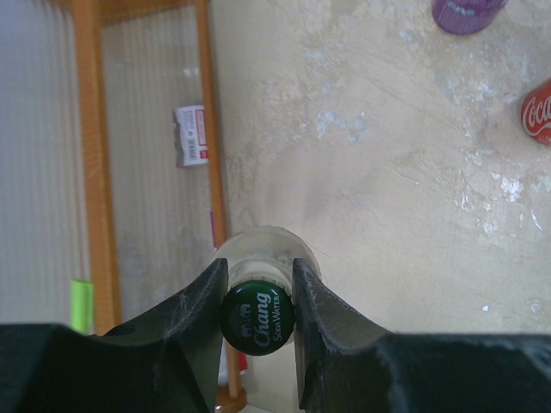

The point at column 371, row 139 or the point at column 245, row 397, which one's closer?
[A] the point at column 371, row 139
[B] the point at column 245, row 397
[B]
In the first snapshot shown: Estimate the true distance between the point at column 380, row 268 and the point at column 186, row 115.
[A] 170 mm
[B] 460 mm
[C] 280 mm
[C]
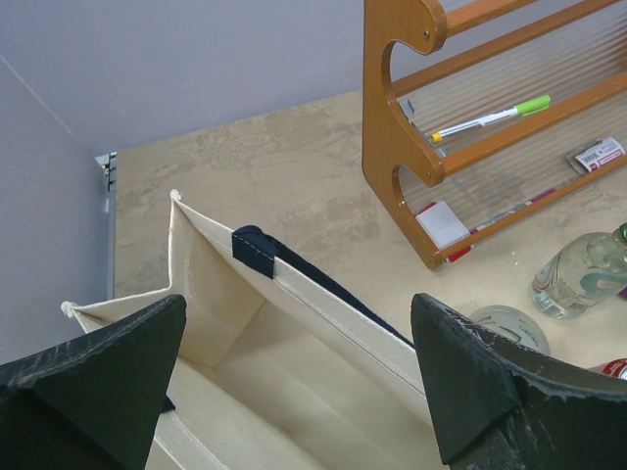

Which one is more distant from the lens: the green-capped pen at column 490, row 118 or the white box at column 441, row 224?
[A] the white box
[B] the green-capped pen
[A]
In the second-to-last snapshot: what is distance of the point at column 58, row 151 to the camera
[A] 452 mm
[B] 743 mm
[A]
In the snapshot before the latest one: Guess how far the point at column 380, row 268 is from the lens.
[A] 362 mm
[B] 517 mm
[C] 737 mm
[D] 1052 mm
[A]
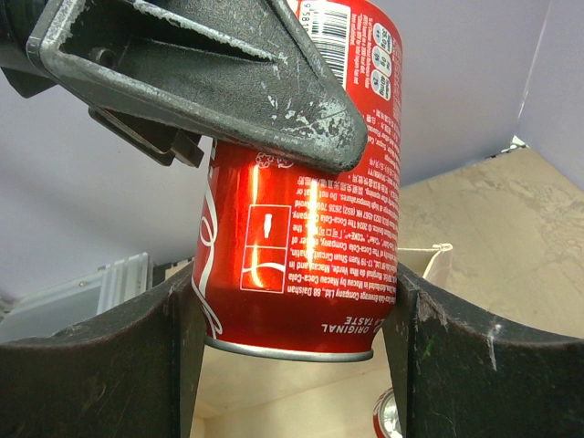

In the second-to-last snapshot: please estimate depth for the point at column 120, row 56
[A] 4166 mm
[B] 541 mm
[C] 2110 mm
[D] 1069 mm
[B]
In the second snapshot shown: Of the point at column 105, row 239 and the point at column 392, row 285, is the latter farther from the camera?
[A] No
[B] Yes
[A]
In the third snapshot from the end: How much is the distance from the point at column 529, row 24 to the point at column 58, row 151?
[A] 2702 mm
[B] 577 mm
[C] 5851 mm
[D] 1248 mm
[B]
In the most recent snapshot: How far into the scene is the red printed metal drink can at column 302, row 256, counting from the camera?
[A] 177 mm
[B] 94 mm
[B]
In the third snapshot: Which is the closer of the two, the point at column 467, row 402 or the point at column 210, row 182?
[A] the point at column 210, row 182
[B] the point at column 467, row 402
[B]
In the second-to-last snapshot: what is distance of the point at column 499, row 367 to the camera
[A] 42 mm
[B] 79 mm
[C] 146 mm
[B]
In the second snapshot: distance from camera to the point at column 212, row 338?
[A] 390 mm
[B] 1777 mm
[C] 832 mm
[A]
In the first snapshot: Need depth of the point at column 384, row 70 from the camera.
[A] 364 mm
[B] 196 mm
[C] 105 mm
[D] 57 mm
[A]
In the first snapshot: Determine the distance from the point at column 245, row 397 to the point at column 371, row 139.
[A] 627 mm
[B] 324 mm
[B]
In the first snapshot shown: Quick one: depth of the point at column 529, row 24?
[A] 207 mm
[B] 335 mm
[B]
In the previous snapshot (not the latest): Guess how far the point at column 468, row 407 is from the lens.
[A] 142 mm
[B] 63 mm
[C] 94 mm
[C]
